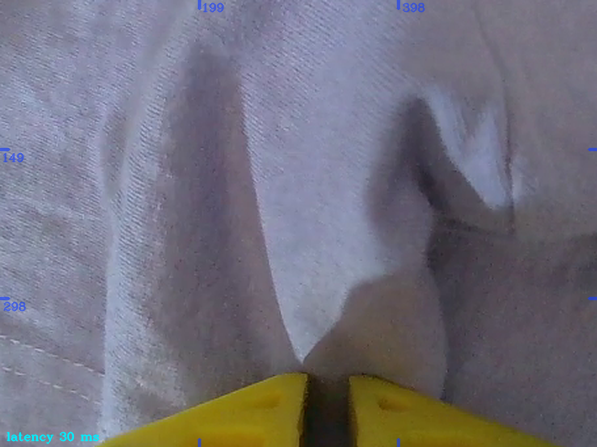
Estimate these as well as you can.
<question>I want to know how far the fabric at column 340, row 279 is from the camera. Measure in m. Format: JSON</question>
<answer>{"answer_m": 0.080}</answer>
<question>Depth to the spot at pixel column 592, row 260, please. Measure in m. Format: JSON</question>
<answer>{"answer_m": 0.087}</answer>
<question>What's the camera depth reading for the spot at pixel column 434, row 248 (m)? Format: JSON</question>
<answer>{"answer_m": 0.093}</answer>
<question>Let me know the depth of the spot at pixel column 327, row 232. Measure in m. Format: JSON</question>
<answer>{"answer_m": 0.081}</answer>
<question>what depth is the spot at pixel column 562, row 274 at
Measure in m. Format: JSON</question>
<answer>{"answer_m": 0.088}</answer>
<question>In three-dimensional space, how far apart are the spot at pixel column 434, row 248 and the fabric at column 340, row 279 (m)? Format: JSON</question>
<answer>{"answer_m": 0.023}</answer>
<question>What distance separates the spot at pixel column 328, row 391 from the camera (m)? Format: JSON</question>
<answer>{"answer_m": 0.084}</answer>
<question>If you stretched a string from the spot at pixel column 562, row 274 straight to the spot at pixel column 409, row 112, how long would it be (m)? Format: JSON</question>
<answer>{"answer_m": 0.041}</answer>
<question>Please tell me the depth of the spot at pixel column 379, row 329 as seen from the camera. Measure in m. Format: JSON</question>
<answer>{"answer_m": 0.080}</answer>
